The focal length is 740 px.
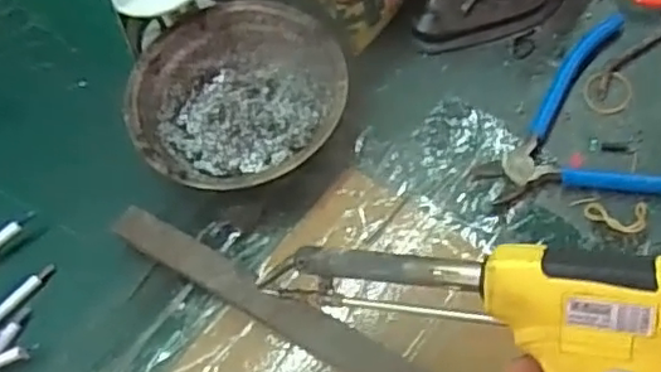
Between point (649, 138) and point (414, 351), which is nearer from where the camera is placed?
point (414, 351)

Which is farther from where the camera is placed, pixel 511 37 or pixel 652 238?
pixel 511 37

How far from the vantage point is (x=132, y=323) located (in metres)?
0.436

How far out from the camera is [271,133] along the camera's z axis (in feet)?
1.524

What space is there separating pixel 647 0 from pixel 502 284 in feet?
0.918

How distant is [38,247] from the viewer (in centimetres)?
46.6

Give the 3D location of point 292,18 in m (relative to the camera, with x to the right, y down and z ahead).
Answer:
(-0.021, -0.102, 0.473)

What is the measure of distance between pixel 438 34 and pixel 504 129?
81mm

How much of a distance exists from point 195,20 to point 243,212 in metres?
0.123

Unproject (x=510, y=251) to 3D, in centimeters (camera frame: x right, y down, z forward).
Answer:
(7.1, 2.6, 28.6)

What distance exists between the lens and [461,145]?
44.9 centimetres

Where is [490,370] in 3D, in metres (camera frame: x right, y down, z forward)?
(0.081, 0.094, 0.364)

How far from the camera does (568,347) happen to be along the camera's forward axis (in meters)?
0.277

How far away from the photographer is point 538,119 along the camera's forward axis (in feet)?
1.443

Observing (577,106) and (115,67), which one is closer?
(577,106)

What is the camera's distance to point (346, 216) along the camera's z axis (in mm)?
438

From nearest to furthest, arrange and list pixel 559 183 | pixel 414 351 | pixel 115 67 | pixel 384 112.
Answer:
pixel 414 351 < pixel 559 183 < pixel 384 112 < pixel 115 67

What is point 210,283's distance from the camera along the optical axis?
0.416 m

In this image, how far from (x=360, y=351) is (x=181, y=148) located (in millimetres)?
172

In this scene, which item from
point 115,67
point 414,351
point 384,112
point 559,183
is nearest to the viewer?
point 414,351

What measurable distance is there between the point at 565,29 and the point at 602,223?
0.457ft

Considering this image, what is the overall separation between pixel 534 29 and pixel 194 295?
27.0 cm

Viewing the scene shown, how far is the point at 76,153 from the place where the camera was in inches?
19.56
